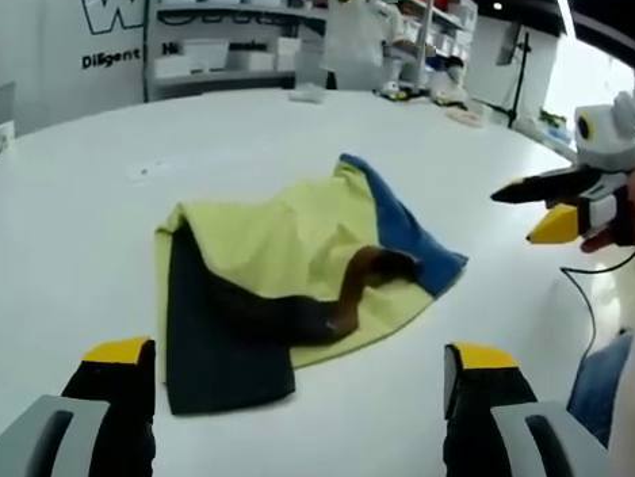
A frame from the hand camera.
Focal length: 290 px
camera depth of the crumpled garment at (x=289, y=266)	10 inches
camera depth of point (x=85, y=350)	6 inches
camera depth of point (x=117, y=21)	54 inches
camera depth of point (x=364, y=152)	22 inches
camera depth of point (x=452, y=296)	11 inches
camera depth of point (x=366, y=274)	10 inches
